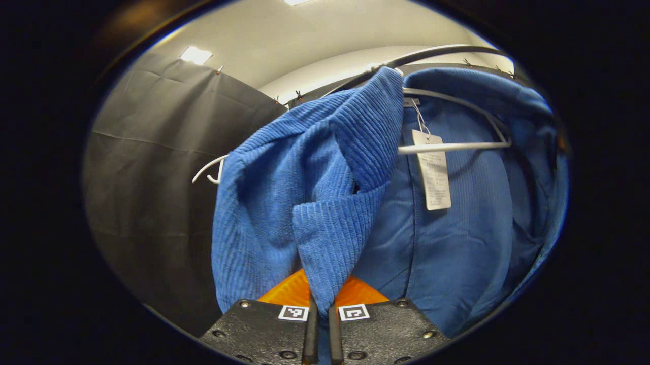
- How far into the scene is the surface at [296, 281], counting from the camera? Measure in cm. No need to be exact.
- 10 cm.
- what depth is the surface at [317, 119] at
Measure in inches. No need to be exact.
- 6 in.
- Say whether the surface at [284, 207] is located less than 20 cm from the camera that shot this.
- Yes.
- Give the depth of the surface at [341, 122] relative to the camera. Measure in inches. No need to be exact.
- 4 in.
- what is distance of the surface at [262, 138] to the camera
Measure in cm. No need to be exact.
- 15 cm.
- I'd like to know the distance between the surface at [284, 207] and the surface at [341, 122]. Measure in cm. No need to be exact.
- 9 cm.
